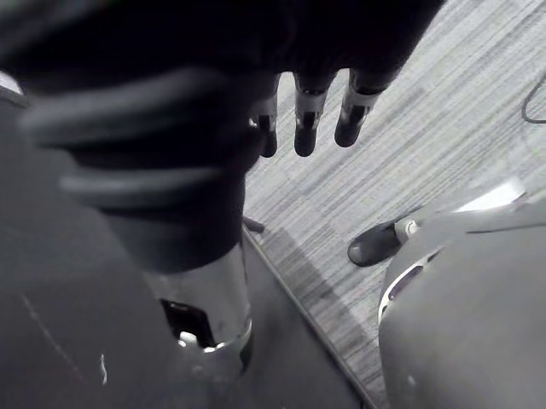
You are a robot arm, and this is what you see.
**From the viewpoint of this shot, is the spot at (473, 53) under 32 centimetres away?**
No

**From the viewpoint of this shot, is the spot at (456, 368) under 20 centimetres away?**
Yes

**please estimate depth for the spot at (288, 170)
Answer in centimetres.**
About 67.3 centimetres

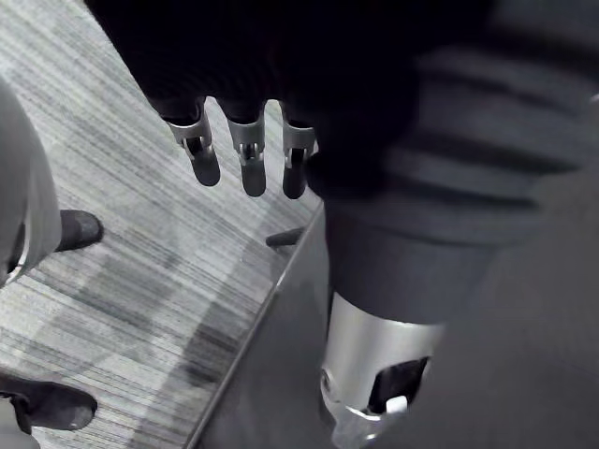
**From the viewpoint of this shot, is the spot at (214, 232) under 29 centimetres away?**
No

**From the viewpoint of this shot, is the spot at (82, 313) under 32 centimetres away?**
No

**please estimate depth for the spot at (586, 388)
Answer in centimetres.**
About 11.0 centimetres

